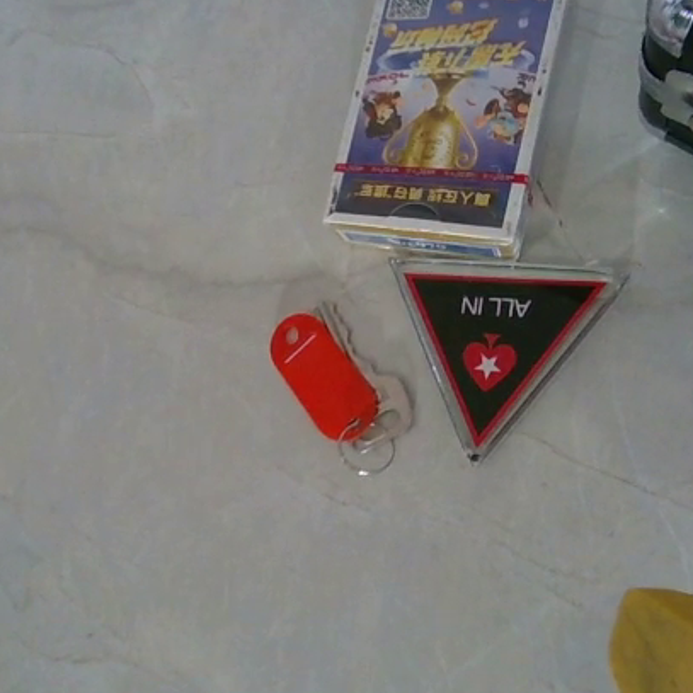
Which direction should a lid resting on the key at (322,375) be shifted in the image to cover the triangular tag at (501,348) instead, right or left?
Right

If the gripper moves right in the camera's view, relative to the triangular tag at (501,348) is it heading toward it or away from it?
Toward it

